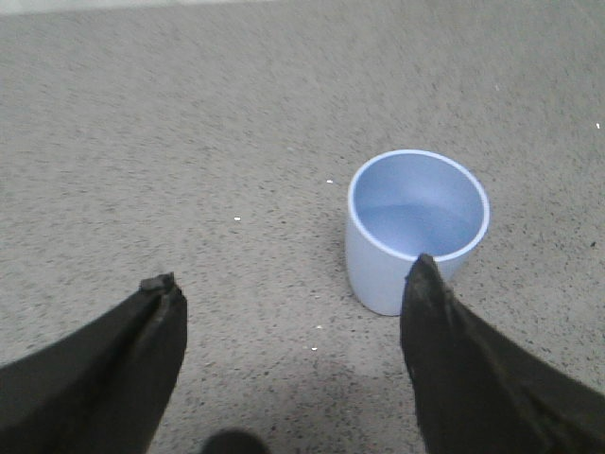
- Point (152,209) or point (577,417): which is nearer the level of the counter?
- point (152,209)
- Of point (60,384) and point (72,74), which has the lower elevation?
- point (72,74)
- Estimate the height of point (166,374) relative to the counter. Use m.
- approximately 0.214 metres
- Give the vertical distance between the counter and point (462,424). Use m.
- approximately 0.223 metres
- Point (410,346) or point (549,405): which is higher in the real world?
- point (549,405)
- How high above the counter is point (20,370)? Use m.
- approximately 0.242 metres
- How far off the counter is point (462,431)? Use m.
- approximately 0.223 metres
